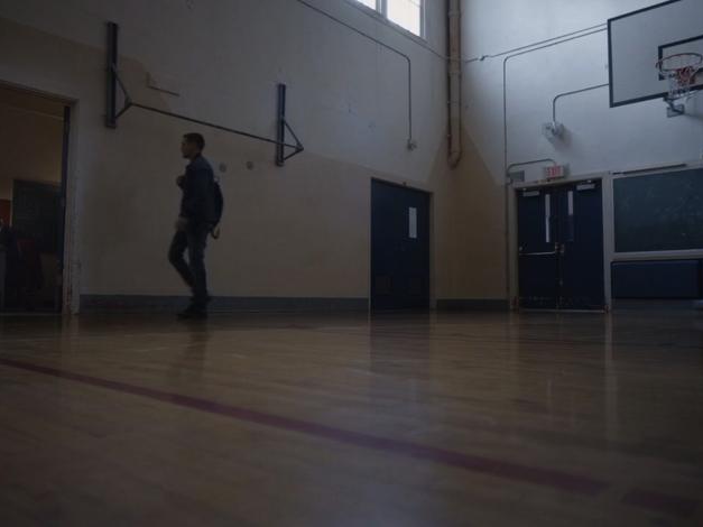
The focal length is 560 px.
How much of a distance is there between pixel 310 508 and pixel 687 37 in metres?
6.67

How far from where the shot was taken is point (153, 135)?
175 inches

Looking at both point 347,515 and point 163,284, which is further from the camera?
point 163,284

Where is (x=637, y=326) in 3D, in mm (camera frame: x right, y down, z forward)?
(1517, 336, 3006)

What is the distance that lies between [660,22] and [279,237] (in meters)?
4.42

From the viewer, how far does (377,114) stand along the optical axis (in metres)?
6.55

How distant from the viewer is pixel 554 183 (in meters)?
6.87

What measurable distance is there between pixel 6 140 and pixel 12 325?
583cm

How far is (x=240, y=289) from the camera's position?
16.4 ft

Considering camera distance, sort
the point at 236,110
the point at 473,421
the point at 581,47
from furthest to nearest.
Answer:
the point at 581,47 > the point at 236,110 > the point at 473,421

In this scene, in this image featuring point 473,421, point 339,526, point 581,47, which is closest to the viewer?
point 339,526

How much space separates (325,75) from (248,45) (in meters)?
1.01

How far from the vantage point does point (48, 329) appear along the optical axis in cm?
241

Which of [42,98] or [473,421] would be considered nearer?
[473,421]

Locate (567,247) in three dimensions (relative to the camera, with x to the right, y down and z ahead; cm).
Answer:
(262, -20, 685)

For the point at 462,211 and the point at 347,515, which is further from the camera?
the point at 462,211

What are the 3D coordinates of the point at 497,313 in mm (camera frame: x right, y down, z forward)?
(1576, 540, 6116)

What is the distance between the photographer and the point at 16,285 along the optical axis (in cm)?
587

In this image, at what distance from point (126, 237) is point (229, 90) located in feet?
5.38

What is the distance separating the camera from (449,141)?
7657 mm

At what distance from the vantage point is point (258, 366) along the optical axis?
1.10 meters

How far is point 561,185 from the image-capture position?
22.6ft

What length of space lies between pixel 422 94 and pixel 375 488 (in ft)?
23.9
